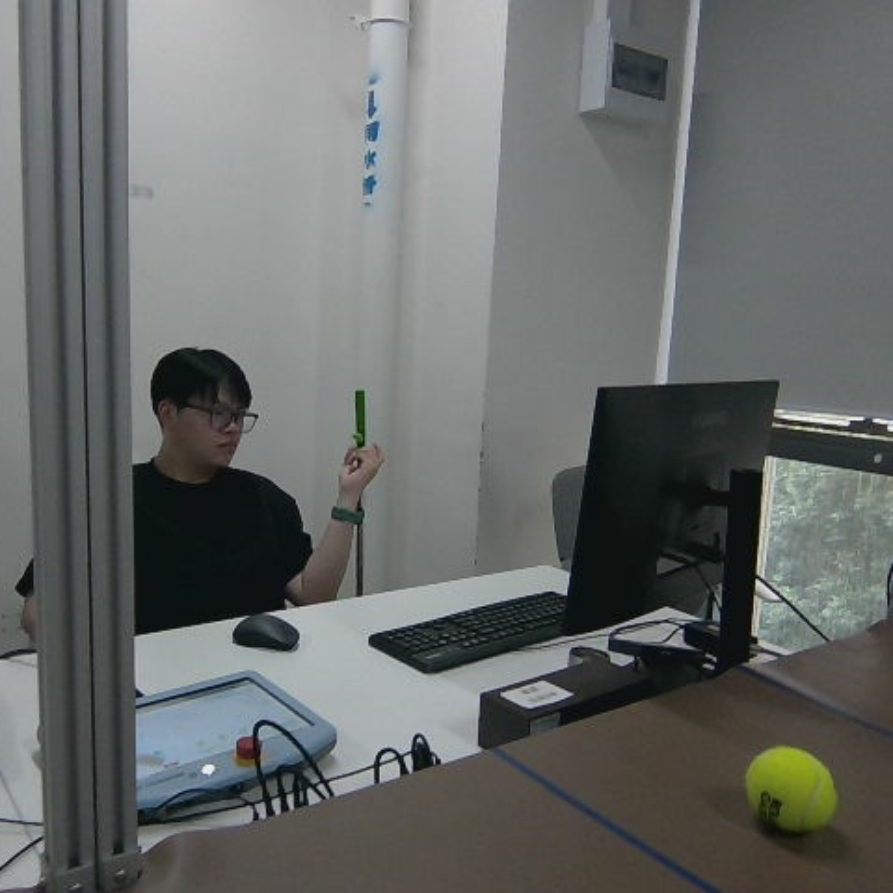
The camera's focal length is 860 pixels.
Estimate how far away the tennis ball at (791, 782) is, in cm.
68.0
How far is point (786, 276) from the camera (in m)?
2.527
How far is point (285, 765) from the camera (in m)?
0.926
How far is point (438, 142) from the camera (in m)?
2.552
